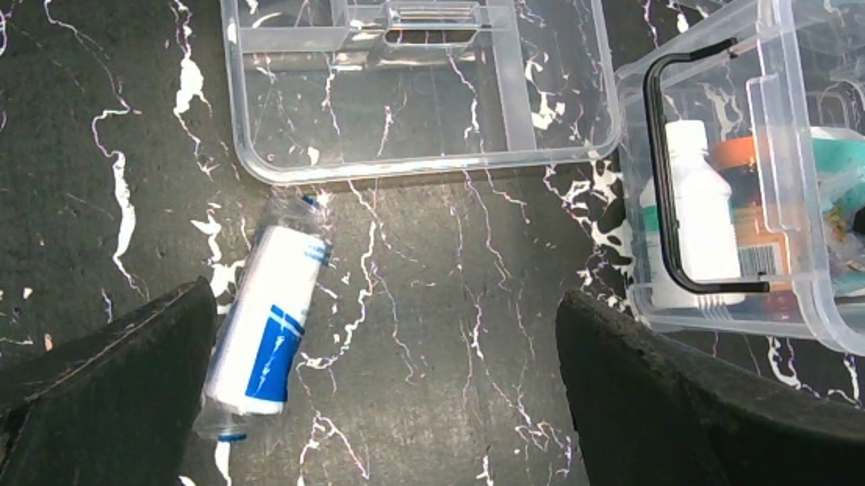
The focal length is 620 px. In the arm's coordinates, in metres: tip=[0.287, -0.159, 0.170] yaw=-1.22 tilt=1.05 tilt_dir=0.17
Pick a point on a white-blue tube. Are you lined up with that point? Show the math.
White-blue tube: pixel (263, 338)
Going straight down, the gripper lands at: (301, 308)
Gap right in the picture ≈ -0.016 m
Gap up in the picture ≈ -0.012 m
Picture right, in the arm's axes = (cos(yaw), sin(yaw)) = (cos(-1.22), sin(-1.22)) = (0.344, -0.939)
Picture up, in the arm's axes = (-sin(yaw), cos(yaw)) = (0.939, 0.344)
Move = gap right * picture right + gap up * picture up = -0.016 * (0.344, -0.939) + (-0.012) * (0.939, 0.344) = (-0.017, 0.011) m
New position = tip + move = (0.287, -0.159) + (-0.017, 0.011) = (0.270, -0.148) m
Length of the move = sqrt((-0.017)^2 + 0.011^2) = 0.02025 m
Lined up (within 0.02 m)? 0.02025 >= 0.02, so no
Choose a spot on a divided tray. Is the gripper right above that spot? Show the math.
Divided tray: pixel (291, 80)
Going straight down, the gripper lands at: (301, 308)
Gap right in the picture ≈ -0.004 m
Gap up in the picture ≈ 0.114 m
Picture right, in the arm's axes = (cos(yaw), sin(yaw)) = (cos(-1.22), sin(-1.22)) = (0.344, -0.939)
Picture up, in the arm's axes = (-sin(yaw), cos(yaw)) = (0.939, 0.344)
Move = gap right * picture right + gap up * picture up = -0.004 * (0.344, -0.939) + 0.114 * (0.939, 0.344) = (0.106, 0.043) m
New position = tip + move = (0.287, -0.159) + (0.106, 0.043) = (0.393, -0.116) m
Length of the move = sqrt(0.106^2 + 0.043^2) = 0.114 m
Lined up (within 0.02 m)? 0.114 >= 0.02, so no
